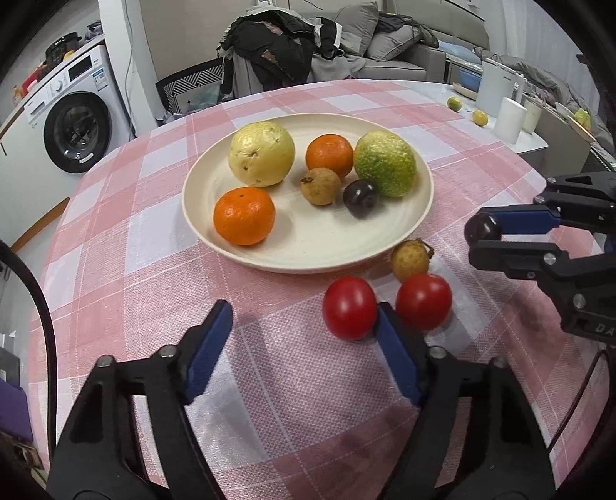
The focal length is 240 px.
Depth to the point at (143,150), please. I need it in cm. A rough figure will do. 29 centimetres
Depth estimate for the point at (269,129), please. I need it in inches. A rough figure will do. 6 inches
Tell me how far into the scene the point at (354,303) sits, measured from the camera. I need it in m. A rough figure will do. 0.10 metres
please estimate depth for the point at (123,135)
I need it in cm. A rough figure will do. 91 centimetres
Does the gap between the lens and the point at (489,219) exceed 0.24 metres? No
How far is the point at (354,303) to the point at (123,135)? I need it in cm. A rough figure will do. 141 centimetres
